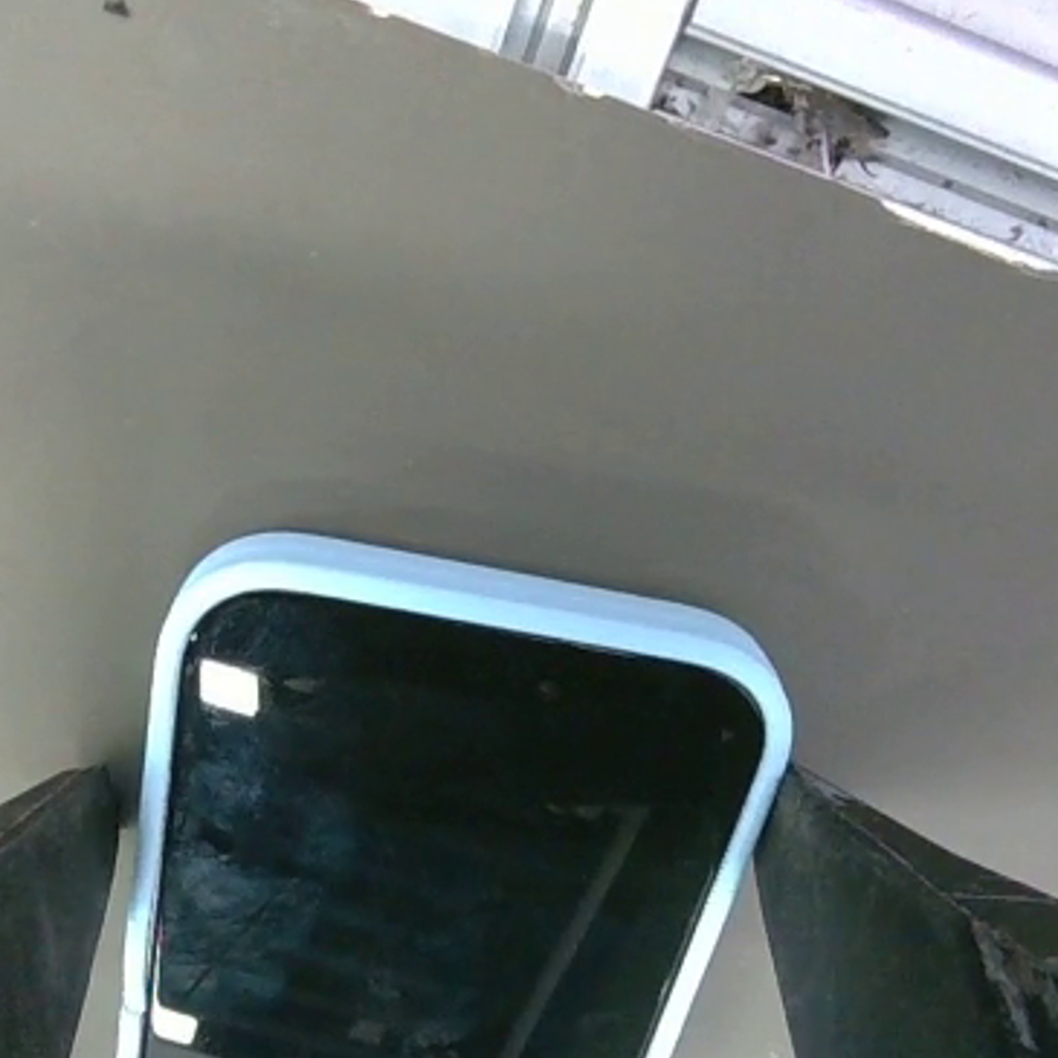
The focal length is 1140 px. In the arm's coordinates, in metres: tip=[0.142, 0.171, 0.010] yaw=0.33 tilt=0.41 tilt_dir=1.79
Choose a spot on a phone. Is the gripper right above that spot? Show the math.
Phone: pixel (456, 801)
Where the gripper would land: (425, 791)
Error right in the picture: about 0.004 m
Error up in the picture: about 0.004 m
Picture right, in the arm's axes = (cos(yaw), sin(yaw)) = (cos(0.33), sin(0.33)) = (0.946, 0.324)
Picture up, in the arm's axes = (-sin(yaw), cos(yaw)) = (-0.324, 0.946)
Move = error right * picture right + error up * picture up = 0.004 * (0.946, 0.324) + 0.004 * (-0.324, 0.946) = (0.002, 0.005) m
Target = tip + move = (0.142, 0.171) + (0.002, 0.005) = (0.144, 0.176) m
Distance to move = sqrt(0.002^2 + 0.005^2) = 0.005 m
Lined up (within 0.02 m)? 0.005 < 0.02, so yes
